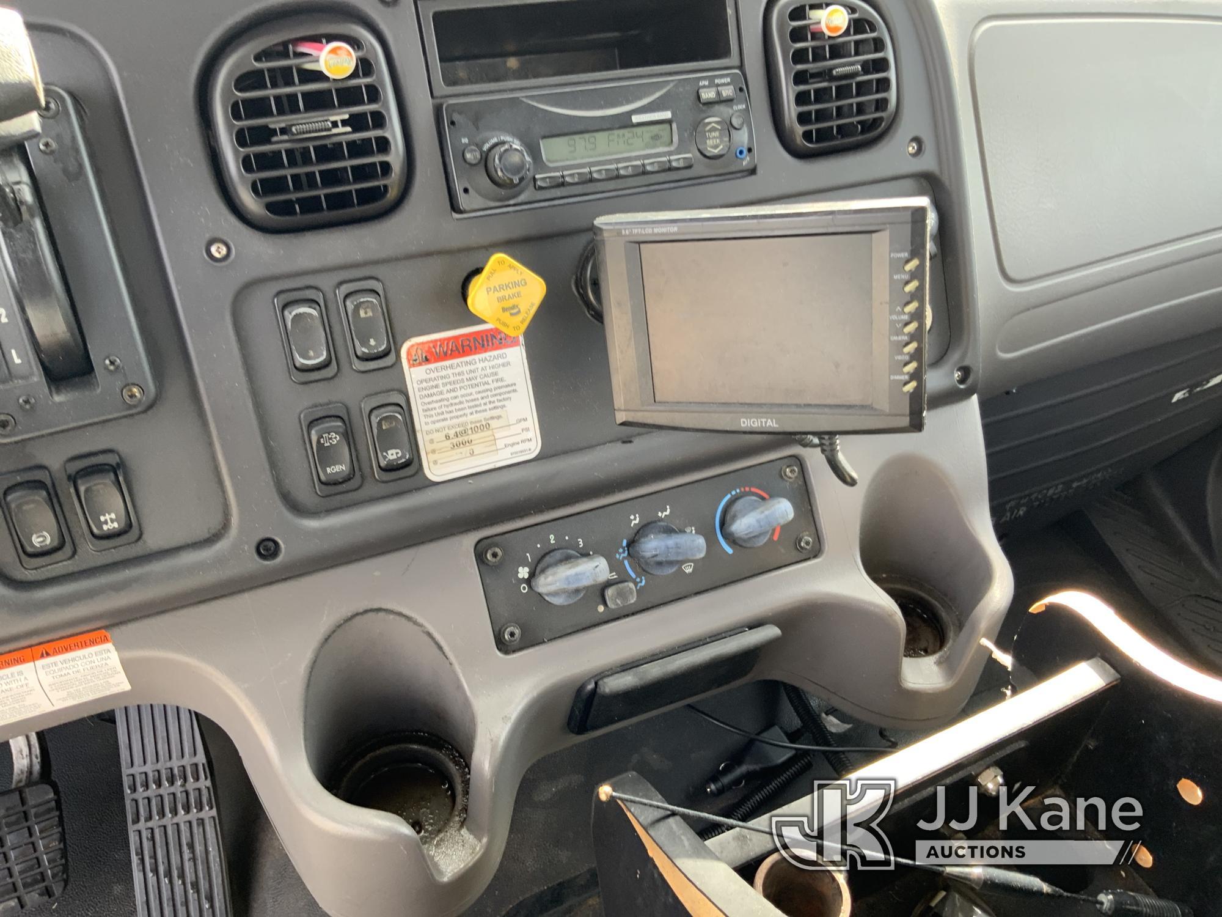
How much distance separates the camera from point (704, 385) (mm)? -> 626 millimeters
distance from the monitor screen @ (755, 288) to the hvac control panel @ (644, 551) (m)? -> 0.173 meters
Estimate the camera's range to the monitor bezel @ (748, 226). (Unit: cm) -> 58.9 centimeters
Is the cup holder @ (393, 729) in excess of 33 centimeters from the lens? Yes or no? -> yes
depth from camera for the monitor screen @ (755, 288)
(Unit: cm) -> 60.4 centimeters
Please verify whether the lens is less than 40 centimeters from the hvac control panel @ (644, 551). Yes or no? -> no
